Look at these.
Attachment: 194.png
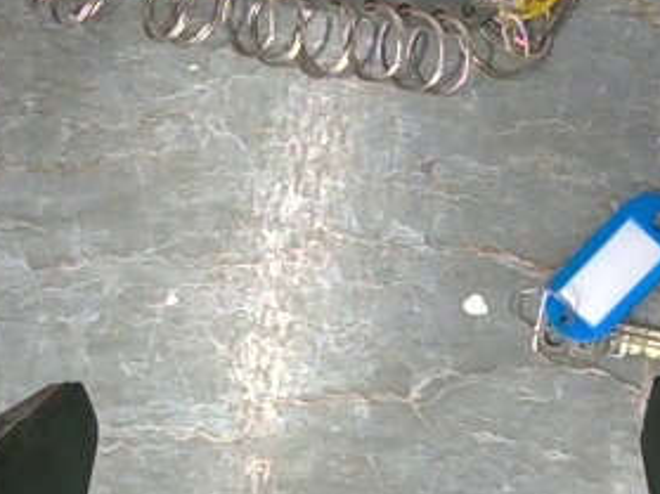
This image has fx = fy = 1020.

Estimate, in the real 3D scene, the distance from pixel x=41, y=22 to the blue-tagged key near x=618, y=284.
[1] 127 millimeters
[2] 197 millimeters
[2] 197 millimeters
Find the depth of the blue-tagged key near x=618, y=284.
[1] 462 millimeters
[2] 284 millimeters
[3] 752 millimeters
[2] 284 millimeters
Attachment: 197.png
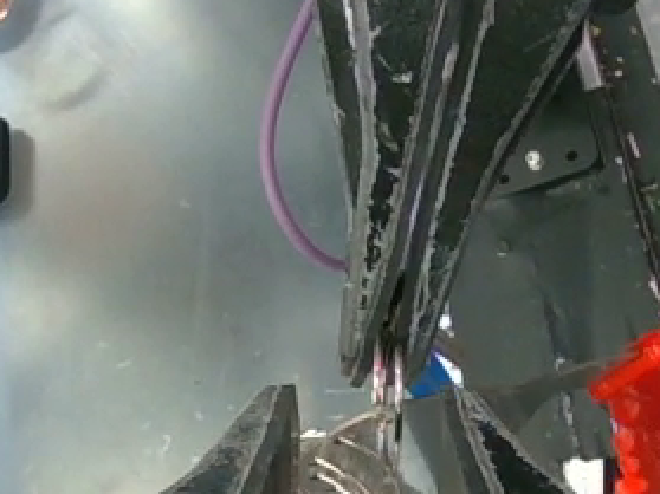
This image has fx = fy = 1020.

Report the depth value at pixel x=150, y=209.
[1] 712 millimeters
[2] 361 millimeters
[1] 712 millimeters
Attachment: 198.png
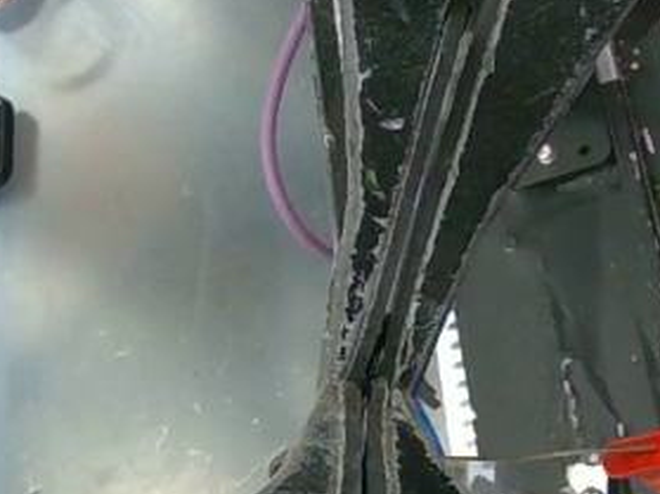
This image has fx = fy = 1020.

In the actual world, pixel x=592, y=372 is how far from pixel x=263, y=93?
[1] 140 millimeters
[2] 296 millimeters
[2] 296 millimeters
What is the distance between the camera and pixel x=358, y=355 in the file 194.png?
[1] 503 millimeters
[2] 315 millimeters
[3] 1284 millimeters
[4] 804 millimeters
[2] 315 millimeters
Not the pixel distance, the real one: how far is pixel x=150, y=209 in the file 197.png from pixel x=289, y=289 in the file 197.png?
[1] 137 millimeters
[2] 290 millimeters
[1] 137 millimeters
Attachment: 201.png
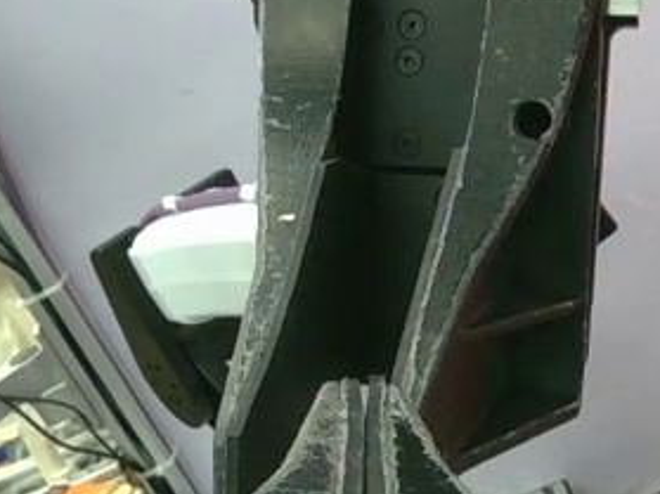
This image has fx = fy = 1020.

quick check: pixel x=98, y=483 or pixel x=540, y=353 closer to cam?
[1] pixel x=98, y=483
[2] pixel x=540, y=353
[2] pixel x=540, y=353
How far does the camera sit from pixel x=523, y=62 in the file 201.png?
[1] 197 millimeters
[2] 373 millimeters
[1] 197 millimeters
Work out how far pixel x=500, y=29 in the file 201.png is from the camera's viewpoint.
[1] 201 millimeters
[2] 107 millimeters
[1] 201 millimeters
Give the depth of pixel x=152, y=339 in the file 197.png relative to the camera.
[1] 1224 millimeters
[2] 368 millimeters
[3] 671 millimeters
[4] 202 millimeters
[3] 671 millimeters
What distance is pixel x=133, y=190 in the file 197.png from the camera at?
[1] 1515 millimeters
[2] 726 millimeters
[2] 726 millimeters
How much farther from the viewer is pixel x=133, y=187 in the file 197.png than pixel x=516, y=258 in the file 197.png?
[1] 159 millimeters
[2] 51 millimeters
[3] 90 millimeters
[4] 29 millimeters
[1] 159 millimeters
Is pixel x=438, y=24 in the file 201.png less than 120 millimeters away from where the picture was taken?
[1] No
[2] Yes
[1] No
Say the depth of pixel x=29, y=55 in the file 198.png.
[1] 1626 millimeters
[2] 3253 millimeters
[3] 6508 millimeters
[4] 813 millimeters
[4] 813 millimeters
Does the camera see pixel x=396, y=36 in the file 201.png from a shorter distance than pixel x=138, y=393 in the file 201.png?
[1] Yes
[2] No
[1] Yes
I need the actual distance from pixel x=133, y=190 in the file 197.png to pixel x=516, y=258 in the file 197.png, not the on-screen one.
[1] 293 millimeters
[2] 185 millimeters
[1] 293 millimeters
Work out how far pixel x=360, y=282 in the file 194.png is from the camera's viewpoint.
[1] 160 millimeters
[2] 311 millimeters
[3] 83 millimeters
[2] 311 millimeters
